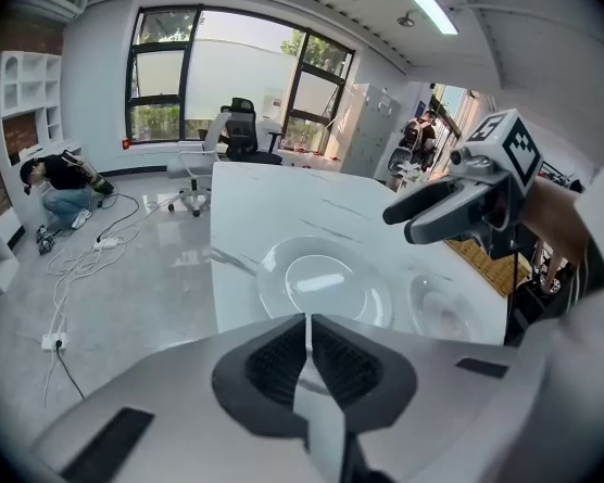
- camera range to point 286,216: 11.2 inches
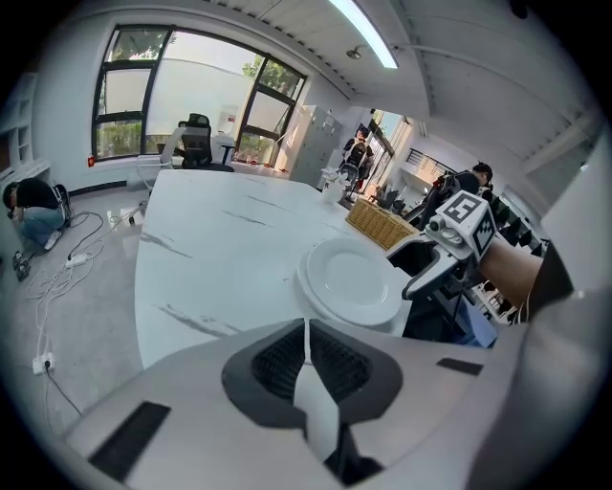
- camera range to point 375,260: 9.7 inches
